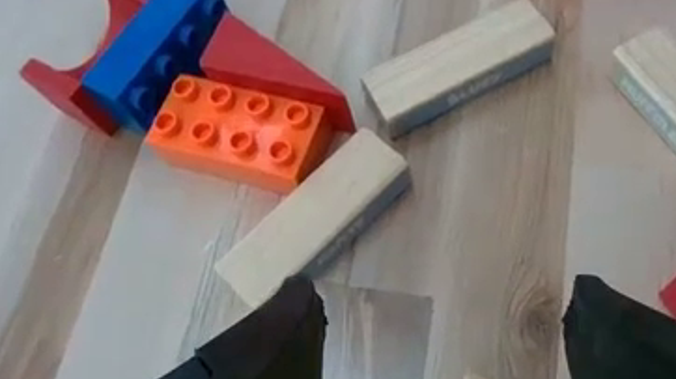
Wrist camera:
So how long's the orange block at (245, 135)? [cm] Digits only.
6.6
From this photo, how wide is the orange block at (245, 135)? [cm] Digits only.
3.4
